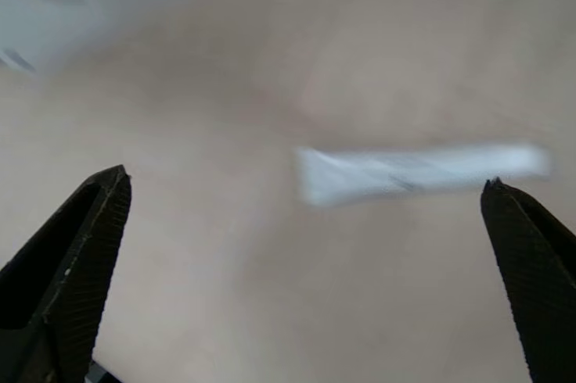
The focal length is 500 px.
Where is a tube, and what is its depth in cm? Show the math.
Position in the image: (419, 169)
Endpoints: (299, 177), (548, 171)
Size in the image = √((548 - 299)² + (177 - 171)²) = 249 px
True size ≈ 7.8 cm
Depth = focal length × true size / size in the image = 500 × 7.8 / 249 = 15.7 cm
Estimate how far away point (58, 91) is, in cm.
20.1
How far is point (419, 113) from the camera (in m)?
0.160
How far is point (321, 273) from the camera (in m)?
0.175
